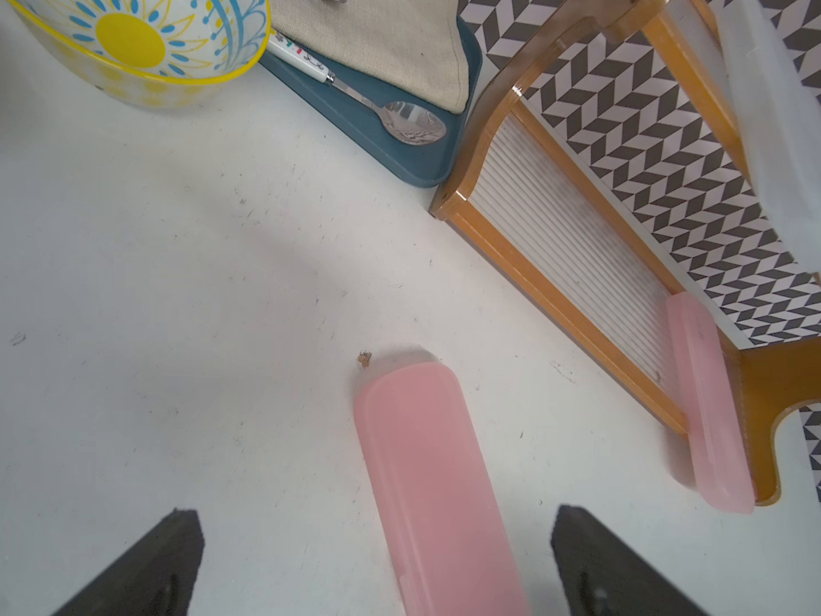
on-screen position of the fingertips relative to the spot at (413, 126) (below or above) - Below
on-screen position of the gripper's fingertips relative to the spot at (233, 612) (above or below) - Above
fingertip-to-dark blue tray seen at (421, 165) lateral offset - Right 0.055m
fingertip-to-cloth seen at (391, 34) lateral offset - Right 0.030m
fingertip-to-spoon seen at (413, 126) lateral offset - Right 0.047m
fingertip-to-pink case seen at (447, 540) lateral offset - Right 0.054m
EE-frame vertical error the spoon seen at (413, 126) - Up 0.072m
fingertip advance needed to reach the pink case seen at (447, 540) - 0.078m
